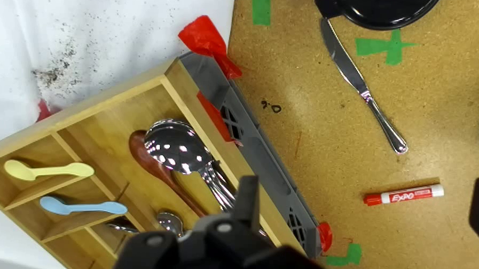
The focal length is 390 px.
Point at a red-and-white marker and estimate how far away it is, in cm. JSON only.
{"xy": [431, 191], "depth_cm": 62.3}
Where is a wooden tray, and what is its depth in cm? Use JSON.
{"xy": [82, 135], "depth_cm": 46.8}
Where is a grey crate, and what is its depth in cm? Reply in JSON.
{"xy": [220, 89], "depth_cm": 52.2}
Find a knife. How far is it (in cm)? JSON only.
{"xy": [348, 70], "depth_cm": 53.1}
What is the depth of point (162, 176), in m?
0.486
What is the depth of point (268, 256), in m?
0.094
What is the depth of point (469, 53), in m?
0.505
